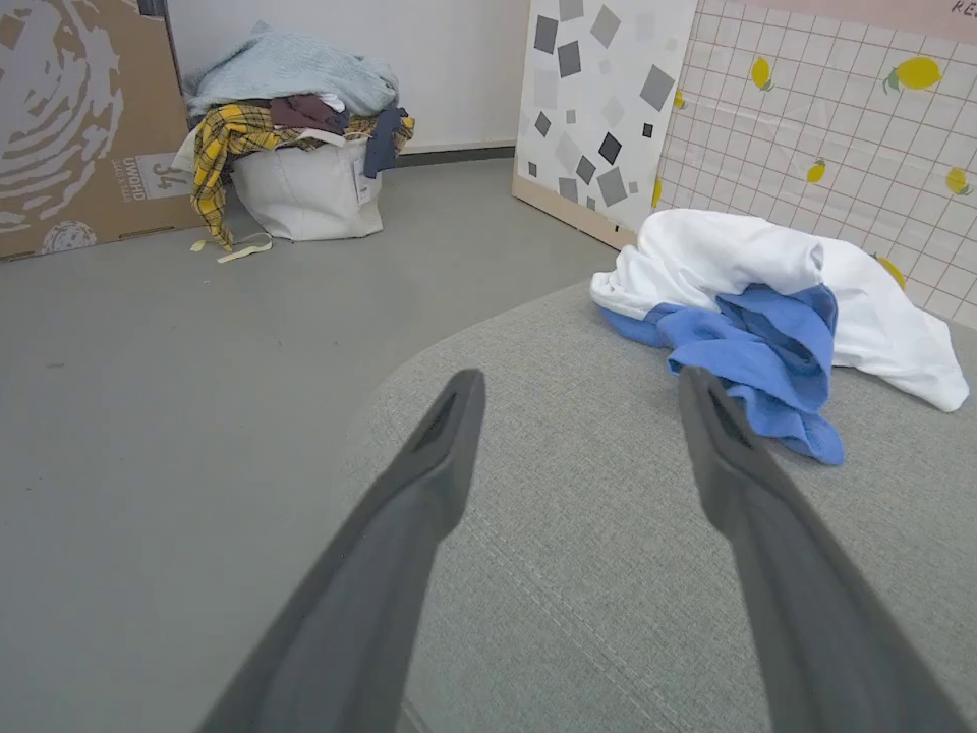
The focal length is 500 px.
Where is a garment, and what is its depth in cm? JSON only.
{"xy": [283, 64], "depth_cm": 101.5}
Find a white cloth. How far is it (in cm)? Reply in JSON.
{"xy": [708, 252], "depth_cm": 35.9}
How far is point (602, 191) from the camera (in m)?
1.36
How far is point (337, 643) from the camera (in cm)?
5.7
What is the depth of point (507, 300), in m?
1.11
